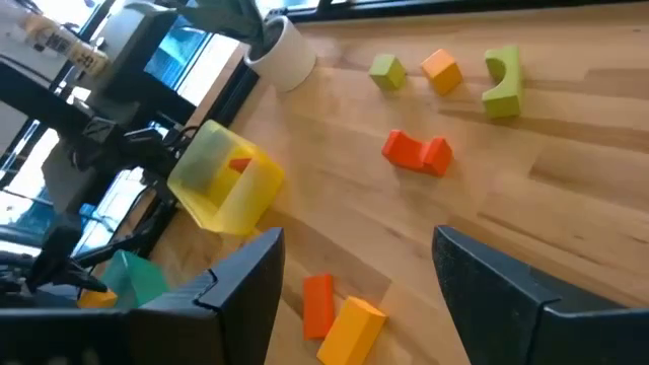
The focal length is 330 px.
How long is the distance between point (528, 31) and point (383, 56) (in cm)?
15.6

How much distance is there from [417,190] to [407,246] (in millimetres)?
60

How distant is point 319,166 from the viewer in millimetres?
438

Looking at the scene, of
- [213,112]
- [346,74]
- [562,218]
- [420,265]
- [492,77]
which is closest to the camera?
[562,218]

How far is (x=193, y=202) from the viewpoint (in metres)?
0.49

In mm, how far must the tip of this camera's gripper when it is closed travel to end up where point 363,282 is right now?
236

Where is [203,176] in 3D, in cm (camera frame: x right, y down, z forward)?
(-21.5, -1.1, 55.6)

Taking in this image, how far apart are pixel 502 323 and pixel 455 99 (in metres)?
0.33

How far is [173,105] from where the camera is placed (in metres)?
0.92

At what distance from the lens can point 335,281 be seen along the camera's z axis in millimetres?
350

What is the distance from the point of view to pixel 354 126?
43.3 centimetres

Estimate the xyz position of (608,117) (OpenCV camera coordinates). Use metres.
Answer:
(0.226, -0.054, 0.264)

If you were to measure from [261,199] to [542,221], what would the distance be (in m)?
0.33

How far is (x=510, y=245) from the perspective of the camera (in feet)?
0.88

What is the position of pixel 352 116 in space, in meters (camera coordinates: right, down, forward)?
(0.030, -0.091, 0.444)

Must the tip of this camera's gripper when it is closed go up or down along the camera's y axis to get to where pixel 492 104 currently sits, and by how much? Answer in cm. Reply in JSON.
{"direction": "up", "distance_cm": 9.1}

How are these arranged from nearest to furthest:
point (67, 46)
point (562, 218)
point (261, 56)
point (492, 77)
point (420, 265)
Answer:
1. point (562, 218)
2. point (420, 265)
3. point (492, 77)
4. point (261, 56)
5. point (67, 46)

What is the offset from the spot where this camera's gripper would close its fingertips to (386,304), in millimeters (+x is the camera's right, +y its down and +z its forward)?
(42, 95, 197)

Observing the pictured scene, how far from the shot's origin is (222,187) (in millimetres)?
553

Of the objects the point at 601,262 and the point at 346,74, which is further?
the point at 346,74

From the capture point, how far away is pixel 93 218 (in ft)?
2.77

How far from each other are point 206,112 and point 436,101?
53.0 cm

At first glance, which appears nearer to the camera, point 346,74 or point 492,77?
point 492,77

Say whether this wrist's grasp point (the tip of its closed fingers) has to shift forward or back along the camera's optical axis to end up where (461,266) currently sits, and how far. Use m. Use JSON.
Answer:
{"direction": "back", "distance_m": 0.023}

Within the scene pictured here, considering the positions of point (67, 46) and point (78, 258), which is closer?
point (78, 258)

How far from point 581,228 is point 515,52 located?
167 mm

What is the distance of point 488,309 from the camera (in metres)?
0.07
